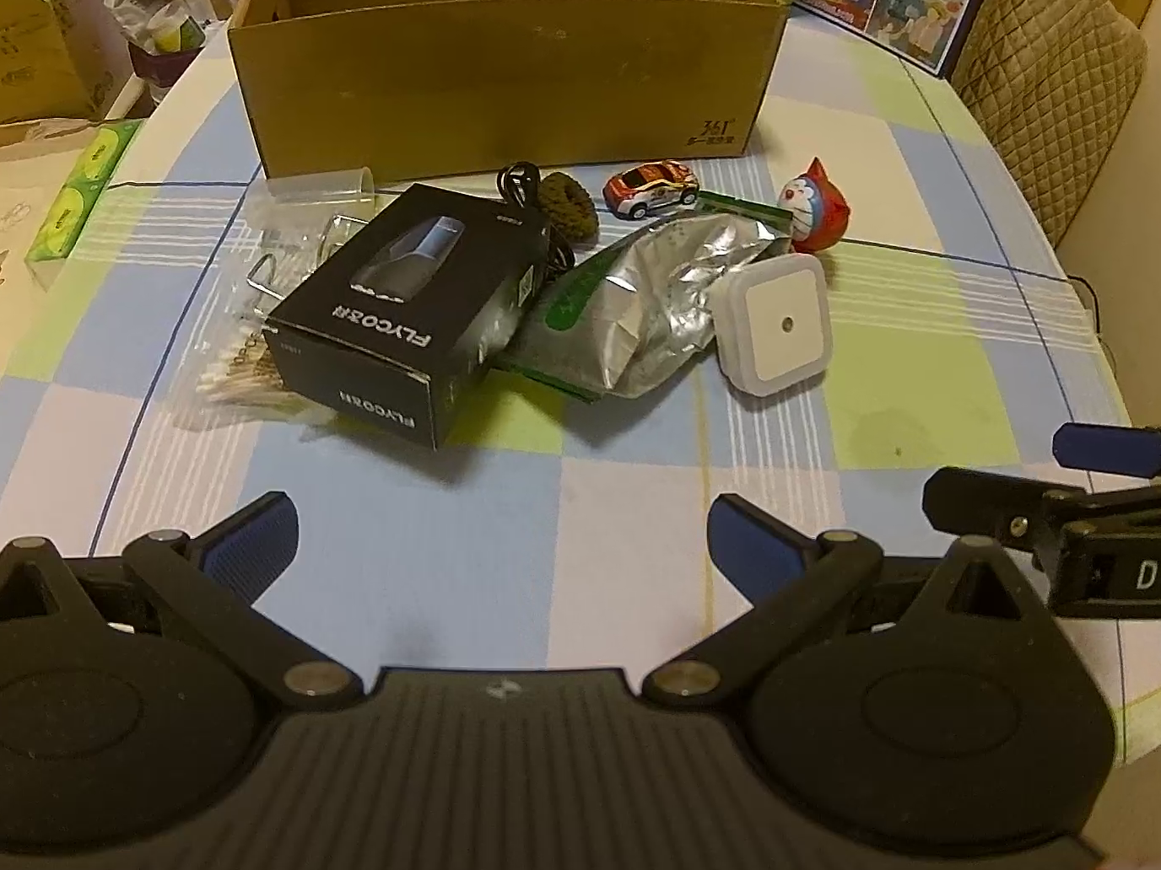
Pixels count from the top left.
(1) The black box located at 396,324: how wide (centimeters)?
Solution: 8.4
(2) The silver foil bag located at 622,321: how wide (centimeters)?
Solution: 7.0
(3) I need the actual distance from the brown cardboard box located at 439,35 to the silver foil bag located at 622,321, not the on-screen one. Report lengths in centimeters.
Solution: 18.1
